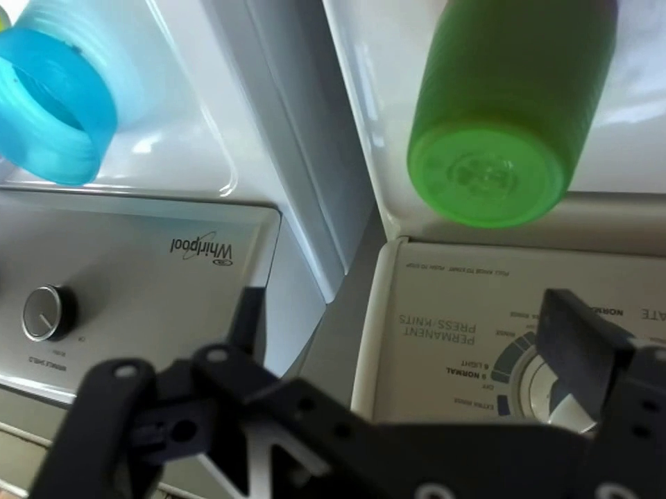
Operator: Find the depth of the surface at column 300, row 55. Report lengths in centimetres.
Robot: The camera is 38.1 centimetres from the surface at column 300, row 55.
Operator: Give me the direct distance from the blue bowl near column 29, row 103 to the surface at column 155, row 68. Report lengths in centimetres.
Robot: It's about 14.0 centimetres.
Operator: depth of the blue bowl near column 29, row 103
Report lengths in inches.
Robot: I'd estimate 15.7 inches.
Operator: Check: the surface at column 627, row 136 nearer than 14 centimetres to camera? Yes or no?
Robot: no
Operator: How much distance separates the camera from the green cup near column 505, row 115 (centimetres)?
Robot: The green cup near column 505, row 115 sits about 16.9 centimetres away.
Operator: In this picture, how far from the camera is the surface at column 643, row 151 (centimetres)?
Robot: It's 27.7 centimetres away.
